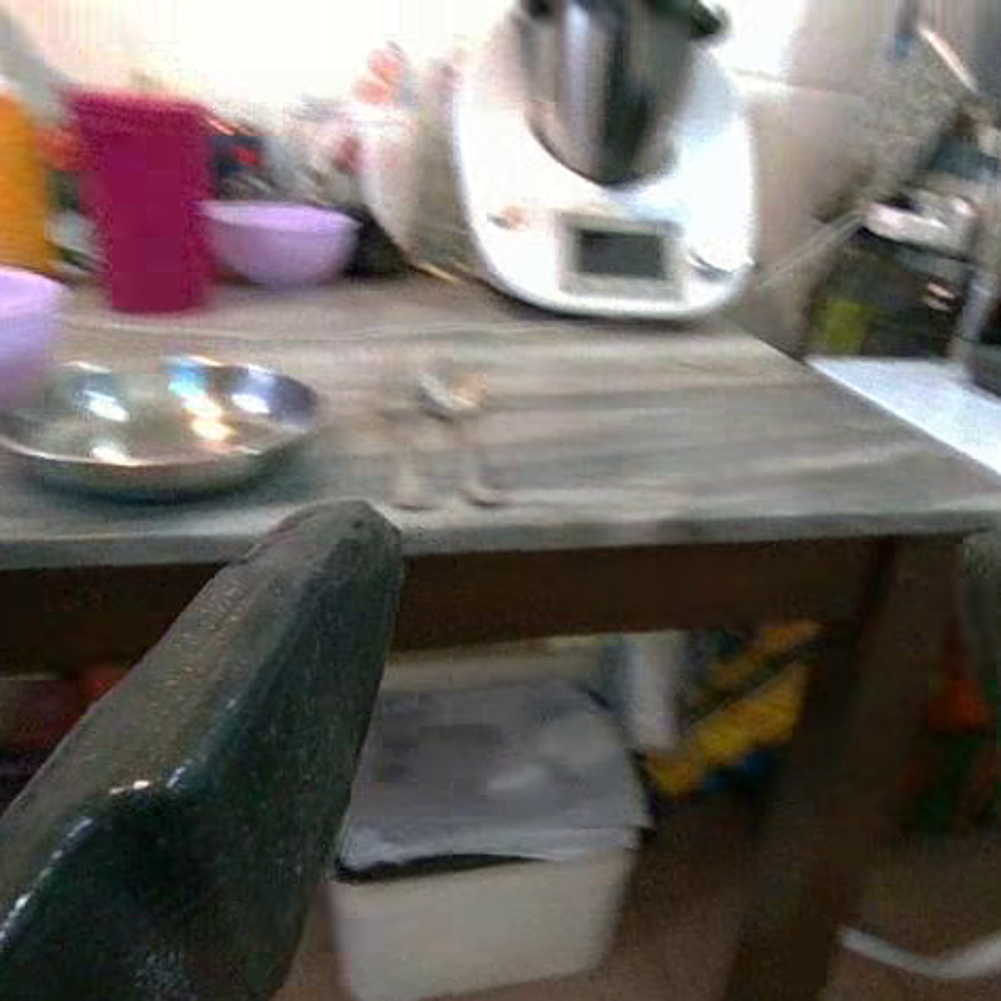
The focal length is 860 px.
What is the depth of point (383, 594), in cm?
9.6
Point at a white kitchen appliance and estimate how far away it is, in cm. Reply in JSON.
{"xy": [604, 147], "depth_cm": 81.6}
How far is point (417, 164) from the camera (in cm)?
94.0
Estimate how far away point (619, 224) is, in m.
0.823
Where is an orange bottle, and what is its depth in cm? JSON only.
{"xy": [5, 200], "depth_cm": 68.1}
